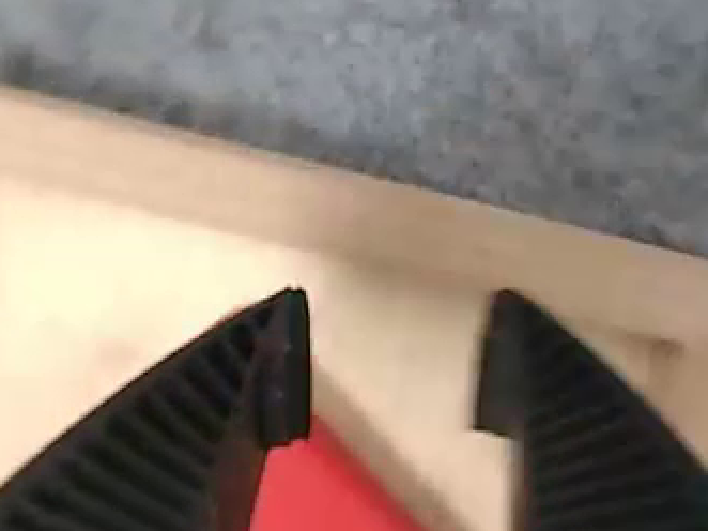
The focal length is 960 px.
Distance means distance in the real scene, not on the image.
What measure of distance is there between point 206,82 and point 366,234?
0.101 ft

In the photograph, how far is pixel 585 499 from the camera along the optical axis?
0.304 ft

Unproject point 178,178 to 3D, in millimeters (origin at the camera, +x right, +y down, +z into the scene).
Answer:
(-23, -12, 128)

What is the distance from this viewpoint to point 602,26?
5.13 inches

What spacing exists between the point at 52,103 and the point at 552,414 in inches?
2.96

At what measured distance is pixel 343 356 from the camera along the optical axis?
141 millimetres

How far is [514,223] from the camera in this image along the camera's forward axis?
0.418 ft

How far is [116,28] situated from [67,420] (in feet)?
0.185

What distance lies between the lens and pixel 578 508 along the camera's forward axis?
9.2 centimetres

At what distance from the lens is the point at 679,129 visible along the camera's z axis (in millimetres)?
134

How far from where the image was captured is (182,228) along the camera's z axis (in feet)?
0.442

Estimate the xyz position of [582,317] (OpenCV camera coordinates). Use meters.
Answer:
(0.031, 0.007, 0.133)

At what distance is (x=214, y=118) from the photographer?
133 millimetres

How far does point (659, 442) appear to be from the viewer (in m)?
0.099

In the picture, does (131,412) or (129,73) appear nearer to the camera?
(131,412)

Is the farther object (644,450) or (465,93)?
(465,93)

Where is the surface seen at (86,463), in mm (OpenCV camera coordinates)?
(-25, 19, 95)

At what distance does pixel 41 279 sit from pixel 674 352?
0.291 ft

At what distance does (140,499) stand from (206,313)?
0.163 ft

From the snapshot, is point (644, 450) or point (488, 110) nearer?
point (644, 450)

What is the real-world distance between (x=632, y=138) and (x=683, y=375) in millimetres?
34
